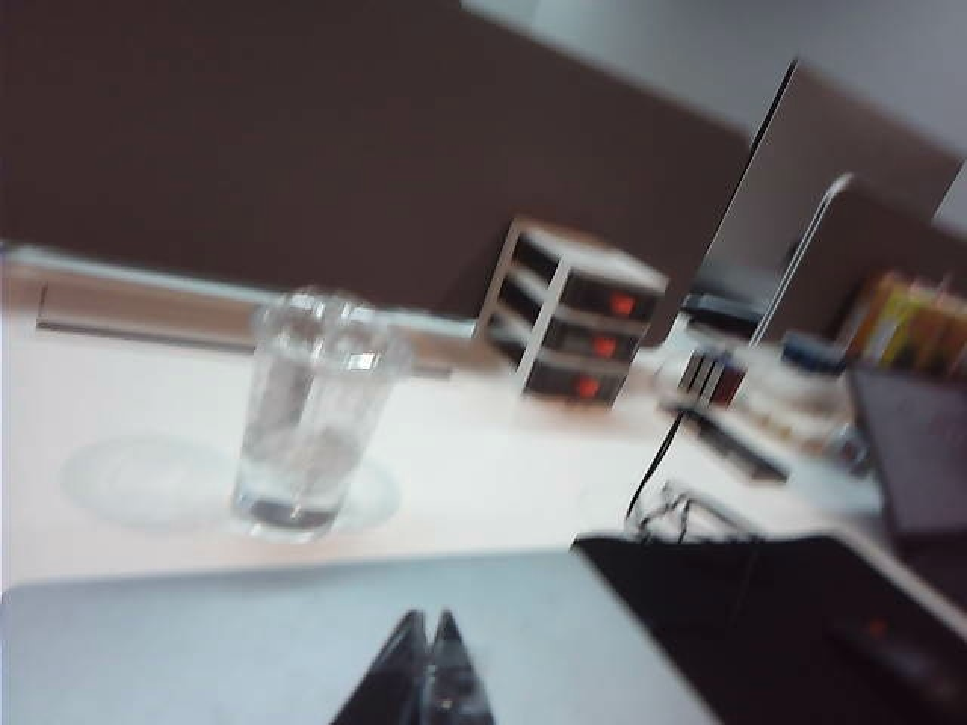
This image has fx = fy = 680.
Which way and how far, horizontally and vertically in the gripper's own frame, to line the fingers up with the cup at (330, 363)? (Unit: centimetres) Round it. It's 8cm left and 9cm down in the gripper's frame.
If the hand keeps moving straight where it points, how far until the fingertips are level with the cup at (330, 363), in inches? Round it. 10in along the approach axis.
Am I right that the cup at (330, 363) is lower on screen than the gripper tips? No.
